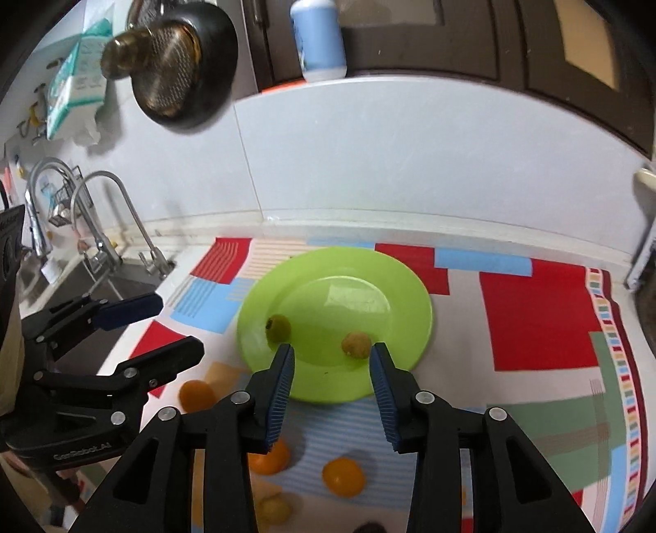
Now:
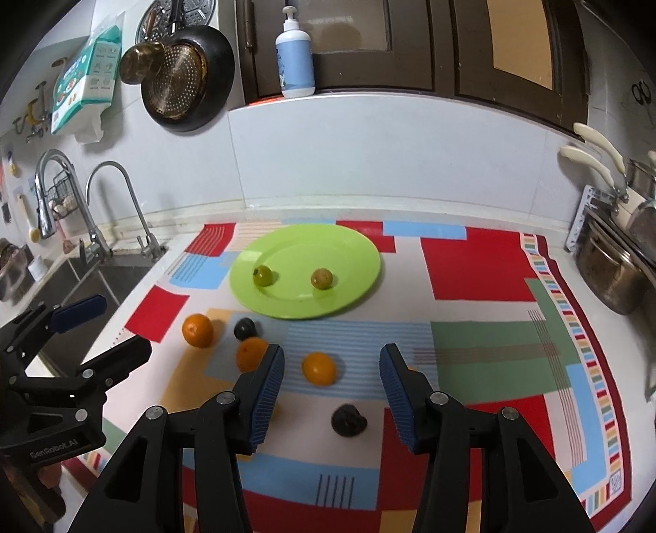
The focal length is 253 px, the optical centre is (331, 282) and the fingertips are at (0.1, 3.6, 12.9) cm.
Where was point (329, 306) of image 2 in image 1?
[364, 384]
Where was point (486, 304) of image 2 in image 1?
[550, 373]
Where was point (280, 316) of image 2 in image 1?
[298, 396]
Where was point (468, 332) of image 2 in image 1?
[526, 417]
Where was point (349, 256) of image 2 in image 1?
[391, 302]
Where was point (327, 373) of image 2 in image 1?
[352, 485]
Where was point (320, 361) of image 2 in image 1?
[345, 469]
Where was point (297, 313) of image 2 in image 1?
[321, 393]
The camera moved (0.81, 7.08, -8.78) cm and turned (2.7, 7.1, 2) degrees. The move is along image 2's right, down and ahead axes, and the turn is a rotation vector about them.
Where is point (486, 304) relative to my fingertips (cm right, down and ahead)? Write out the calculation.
Same point in image 1: (550, 373)
Lens distortion: too large to triangulate
Depth by eye ≈ 29.1 cm
Right of the camera ≈ 20.7 cm
Down from the camera ≈ 3.0 cm
Offset = (right, down, depth) - fingertips = (20.7, 3.0, 29.1) - (0.1, 3.6, 12.9) = (20.6, -0.6, 16.2) cm
Between the fingers? no
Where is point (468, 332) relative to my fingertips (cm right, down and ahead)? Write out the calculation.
Same point in image 1: (526, 417)
Lens distortion: too large to triangulate
Depth by eye ≈ 26.3 cm
Right of the camera ≈ 16.0 cm
Down from the camera ≈ 5.9 cm
Offset = (right, down, depth) - fingertips = (16.0, 5.9, 26.3) - (0.1, 3.6, 12.9) = (15.9, 2.3, 13.4) cm
Between the fingers? no
